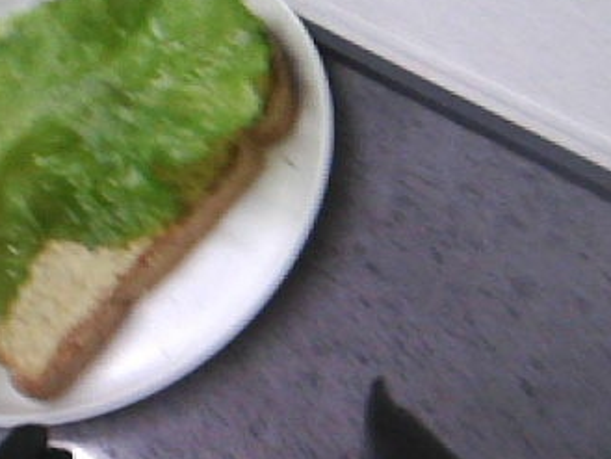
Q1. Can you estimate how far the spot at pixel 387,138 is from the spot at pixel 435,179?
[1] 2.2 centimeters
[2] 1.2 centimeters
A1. [1]

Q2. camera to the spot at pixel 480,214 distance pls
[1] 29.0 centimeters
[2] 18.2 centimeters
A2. [1]

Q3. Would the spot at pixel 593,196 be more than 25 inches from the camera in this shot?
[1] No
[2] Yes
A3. [1]

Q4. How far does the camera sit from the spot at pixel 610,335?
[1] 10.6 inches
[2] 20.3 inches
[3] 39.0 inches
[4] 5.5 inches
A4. [1]

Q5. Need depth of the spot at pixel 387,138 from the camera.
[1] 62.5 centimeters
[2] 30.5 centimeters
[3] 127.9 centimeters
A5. [2]

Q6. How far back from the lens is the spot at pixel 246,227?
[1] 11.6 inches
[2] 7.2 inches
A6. [1]

